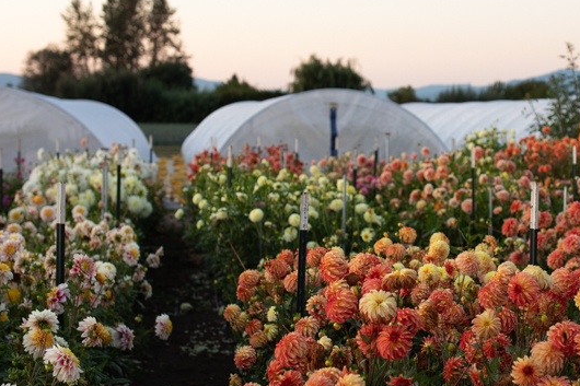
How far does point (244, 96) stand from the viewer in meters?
39.2

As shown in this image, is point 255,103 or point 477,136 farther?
point 255,103

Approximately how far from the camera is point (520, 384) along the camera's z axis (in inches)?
77.1

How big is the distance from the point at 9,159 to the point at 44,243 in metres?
10.4

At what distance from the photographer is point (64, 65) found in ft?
209

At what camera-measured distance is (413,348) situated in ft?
11.6

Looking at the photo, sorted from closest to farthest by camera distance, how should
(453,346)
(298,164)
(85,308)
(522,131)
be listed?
(453,346), (85,308), (298,164), (522,131)

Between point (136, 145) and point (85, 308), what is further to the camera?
point (136, 145)

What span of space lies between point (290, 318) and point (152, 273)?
5392 millimetres

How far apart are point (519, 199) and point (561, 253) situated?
7.14 ft

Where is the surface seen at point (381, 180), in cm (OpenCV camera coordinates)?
(85, -11, 798)

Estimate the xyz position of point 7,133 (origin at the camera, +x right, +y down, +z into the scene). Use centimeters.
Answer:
(-461, -99, 1512)

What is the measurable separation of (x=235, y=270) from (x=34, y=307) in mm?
2886

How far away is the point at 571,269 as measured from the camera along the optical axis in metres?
2.80

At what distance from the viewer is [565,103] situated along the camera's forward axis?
11.7m

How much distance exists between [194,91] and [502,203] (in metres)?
36.7

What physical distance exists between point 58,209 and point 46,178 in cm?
483

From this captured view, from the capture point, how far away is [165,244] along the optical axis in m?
10.6

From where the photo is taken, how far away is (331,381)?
221 centimetres

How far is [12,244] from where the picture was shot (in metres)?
4.03

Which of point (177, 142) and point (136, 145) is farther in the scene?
point (177, 142)

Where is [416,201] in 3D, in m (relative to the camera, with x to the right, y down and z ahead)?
(0.95, 0.07, 6.38)

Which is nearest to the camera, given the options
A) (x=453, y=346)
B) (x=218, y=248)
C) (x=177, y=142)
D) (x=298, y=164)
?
(x=453, y=346)
